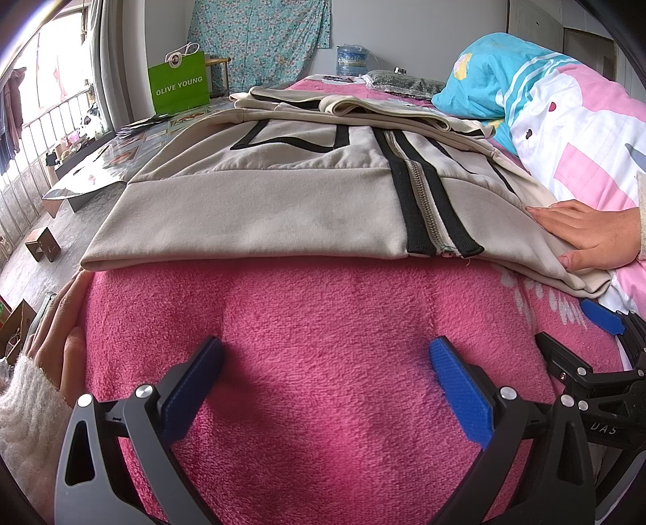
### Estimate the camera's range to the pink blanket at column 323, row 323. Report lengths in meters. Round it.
Roughly 0.11m.

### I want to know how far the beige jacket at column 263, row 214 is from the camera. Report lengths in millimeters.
Estimated at 146mm.

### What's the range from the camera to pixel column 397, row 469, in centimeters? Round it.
Pixel column 397, row 469 sits about 7cm away.

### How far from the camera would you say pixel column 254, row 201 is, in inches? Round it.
Approximately 6in.

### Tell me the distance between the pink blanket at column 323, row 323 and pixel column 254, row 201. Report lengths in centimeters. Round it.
It's about 9cm.

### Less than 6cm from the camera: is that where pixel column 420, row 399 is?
No.

